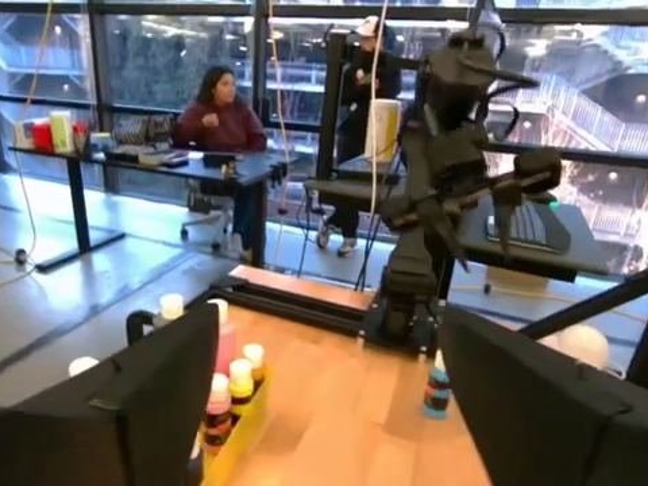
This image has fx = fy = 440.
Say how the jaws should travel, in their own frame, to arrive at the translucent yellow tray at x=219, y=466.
left by 0.087 meters; down by 0.340 meters; forward by 0.276 meters

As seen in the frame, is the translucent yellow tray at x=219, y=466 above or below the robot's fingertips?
below

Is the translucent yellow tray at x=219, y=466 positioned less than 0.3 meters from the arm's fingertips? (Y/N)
N

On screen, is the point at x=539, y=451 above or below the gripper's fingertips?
below

